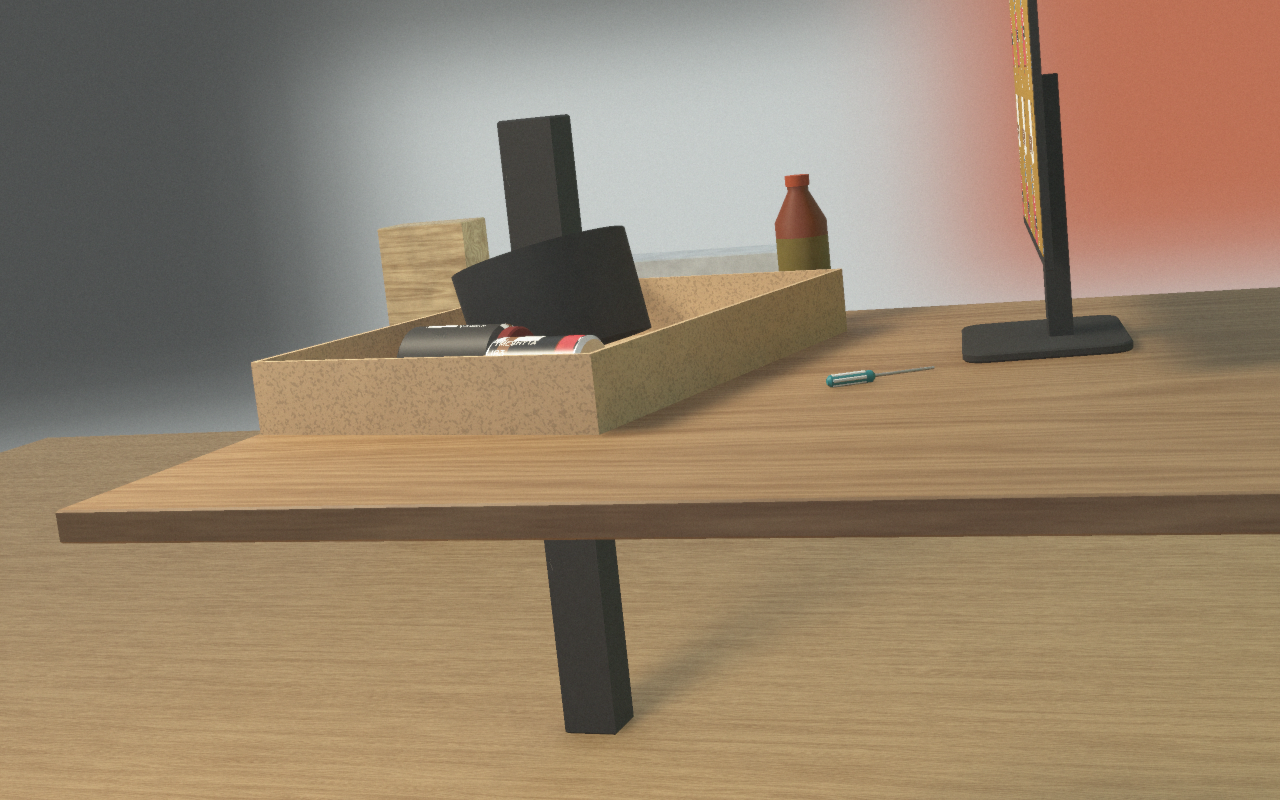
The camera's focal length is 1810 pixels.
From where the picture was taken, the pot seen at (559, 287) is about 1.90 m away.
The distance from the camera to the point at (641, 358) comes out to 1.72 m.
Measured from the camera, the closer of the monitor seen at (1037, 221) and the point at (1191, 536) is the monitor seen at (1037, 221).
